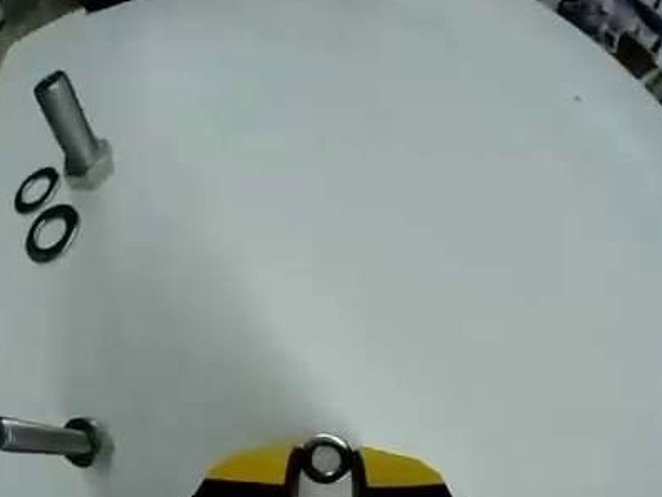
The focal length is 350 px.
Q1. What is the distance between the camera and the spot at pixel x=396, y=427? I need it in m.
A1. Depth: 0.127 meters.

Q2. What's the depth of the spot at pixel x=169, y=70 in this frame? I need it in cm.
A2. Close to 23.0 centimeters.

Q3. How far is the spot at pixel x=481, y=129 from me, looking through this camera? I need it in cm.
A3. 24.2 centimeters.

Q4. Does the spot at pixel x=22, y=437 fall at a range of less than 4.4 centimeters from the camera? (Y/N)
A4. N

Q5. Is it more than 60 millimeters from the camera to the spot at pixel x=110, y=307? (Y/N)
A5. Y

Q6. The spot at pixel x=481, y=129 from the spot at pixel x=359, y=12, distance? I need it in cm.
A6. The distance is about 21.3 centimeters.

